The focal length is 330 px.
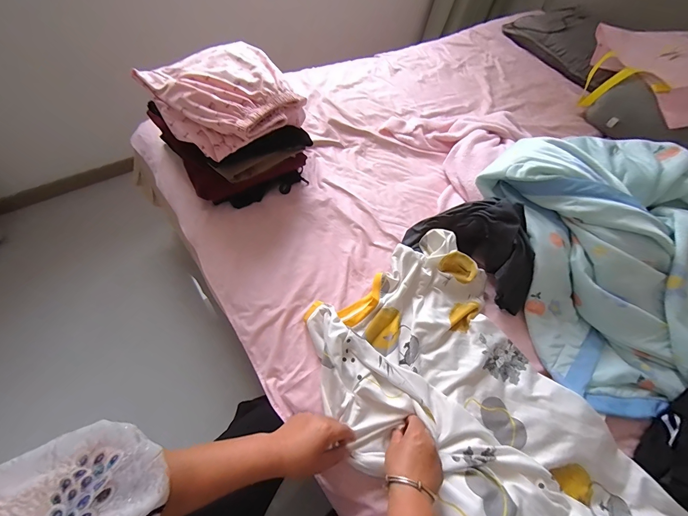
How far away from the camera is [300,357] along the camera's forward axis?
58.7 centimetres

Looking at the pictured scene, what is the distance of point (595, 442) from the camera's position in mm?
545

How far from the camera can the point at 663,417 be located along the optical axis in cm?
60.8

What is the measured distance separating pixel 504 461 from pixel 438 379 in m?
0.145

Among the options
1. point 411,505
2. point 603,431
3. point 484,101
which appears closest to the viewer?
point 411,505

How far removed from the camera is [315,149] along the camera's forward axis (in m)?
0.840

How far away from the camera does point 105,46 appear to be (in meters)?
0.879

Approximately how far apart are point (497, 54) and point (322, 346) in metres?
1.342

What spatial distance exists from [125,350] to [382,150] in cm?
131.0

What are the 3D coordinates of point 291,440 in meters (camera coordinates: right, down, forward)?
(-0.070, 0.241, 0.435)

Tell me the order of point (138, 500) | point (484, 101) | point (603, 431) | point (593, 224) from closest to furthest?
point (138, 500) → point (603, 431) → point (593, 224) → point (484, 101)

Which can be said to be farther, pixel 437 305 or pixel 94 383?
pixel 94 383

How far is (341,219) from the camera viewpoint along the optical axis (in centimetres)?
73.8

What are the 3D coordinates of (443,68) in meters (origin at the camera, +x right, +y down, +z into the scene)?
(0.350, -0.675, 1.153)

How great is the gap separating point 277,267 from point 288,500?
108.8cm

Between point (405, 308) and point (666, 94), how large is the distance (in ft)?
3.352

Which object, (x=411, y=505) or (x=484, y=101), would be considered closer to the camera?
(x=411, y=505)

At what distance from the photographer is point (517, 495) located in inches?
19.29

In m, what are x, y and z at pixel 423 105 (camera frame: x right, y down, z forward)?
(0.249, -0.483, 1.028)

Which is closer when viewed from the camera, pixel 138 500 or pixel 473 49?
pixel 138 500

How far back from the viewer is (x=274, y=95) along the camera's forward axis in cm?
62.9

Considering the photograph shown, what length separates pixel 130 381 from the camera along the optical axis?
1.310 metres

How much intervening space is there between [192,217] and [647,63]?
141.4 cm
